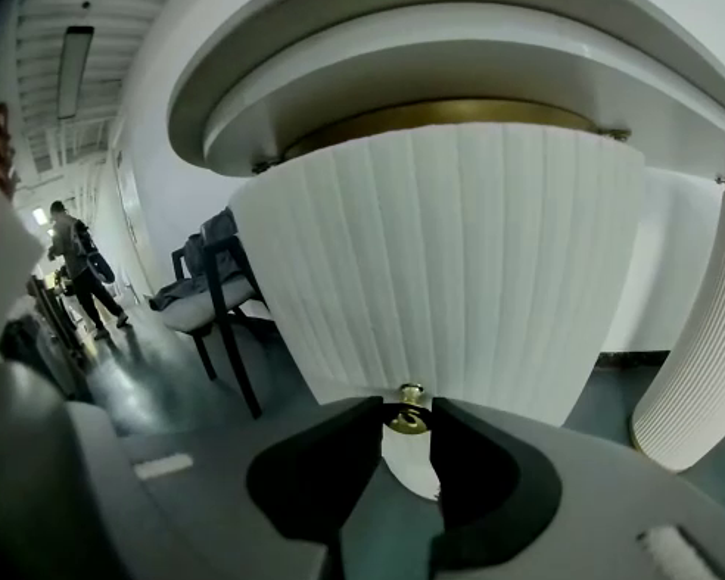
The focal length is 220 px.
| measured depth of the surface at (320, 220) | 10.8 centimetres. |
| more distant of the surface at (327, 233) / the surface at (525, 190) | The surface at (327, 233). |
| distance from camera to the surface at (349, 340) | 12.7 centimetres. |
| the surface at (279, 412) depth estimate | 75.9 centimetres. |
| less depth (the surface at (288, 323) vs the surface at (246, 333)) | The surface at (288, 323). |
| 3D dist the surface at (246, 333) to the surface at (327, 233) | 141.0 centimetres. |
